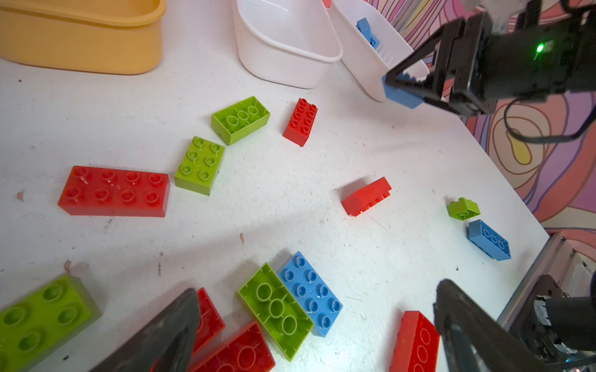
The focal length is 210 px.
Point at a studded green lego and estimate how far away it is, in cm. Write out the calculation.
Location: (197, 172)
Opposite edges: (190, 190), (208, 141)
Size in pixels = √((208 − 190)² + (190 − 141)²) = 52 px
True size ≈ 5.1 cm
Depth = focal length × true size / size in pixels = 210 × 5.1 / 52 = 20.6 cm
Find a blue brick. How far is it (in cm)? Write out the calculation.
Location: (313, 295)
Opposite edges: (299, 303), (324, 283)
Size in pixels = √((324 − 299)² + (303 − 283)²) = 32 px
True size ≈ 2.8 cm
Depth = focal length × true size / size in pixels = 210 × 2.8 / 32 = 18.4 cm
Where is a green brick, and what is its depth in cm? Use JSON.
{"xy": [280, 314], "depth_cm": 17.1}
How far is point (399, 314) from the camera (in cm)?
23.8
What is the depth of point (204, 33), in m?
0.316
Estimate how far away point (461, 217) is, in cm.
36.2
